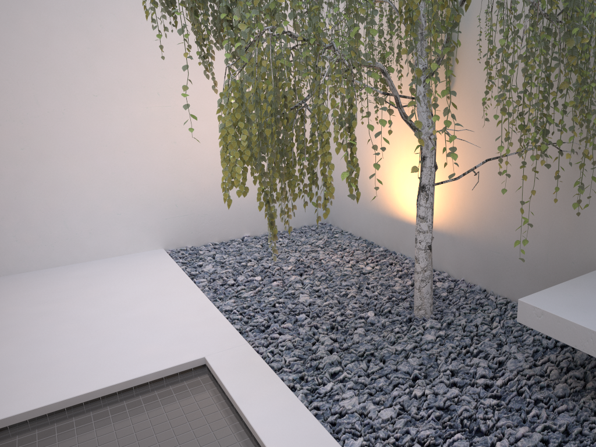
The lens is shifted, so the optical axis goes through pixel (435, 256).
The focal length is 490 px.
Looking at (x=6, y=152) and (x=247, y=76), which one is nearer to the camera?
(x=247, y=76)

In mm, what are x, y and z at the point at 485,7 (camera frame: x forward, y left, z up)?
(2770, -252, 1411)

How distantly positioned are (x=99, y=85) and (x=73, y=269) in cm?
135

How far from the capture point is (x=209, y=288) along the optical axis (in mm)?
3310

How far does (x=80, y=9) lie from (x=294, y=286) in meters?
2.44

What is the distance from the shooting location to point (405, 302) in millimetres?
3027

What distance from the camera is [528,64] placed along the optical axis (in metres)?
2.40

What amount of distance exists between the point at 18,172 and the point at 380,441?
11.0ft

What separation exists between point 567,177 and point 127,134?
3292mm

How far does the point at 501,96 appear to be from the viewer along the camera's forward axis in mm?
1671

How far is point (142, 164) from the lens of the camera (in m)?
3.83

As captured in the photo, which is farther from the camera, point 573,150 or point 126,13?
point 126,13

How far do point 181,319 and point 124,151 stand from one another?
1785 millimetres

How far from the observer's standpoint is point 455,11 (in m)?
1.62

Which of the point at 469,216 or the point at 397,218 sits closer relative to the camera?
the point at 469,216

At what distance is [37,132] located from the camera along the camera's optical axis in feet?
11.1

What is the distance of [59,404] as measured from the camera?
2042 mm

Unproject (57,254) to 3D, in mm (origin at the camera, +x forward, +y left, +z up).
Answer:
(3631, 2808, 19)

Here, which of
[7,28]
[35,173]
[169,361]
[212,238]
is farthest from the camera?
[212,238]

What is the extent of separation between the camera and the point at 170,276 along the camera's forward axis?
344cm

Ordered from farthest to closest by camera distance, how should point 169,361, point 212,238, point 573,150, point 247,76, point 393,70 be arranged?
point 212,238 → point 393,70 → point 169,361 → point 573,150 → point 247,76

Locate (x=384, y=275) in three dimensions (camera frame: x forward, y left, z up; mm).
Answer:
(3494, 364, -136)

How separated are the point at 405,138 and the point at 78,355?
7.72 feet
